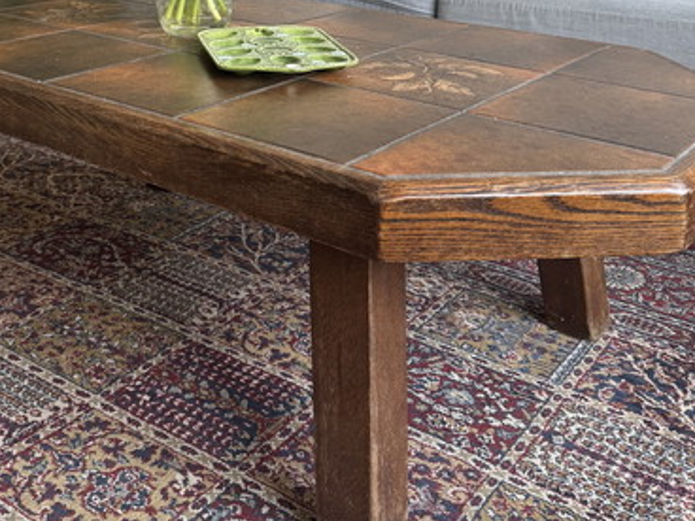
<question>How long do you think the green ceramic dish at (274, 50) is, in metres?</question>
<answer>0.22 m.</answer>
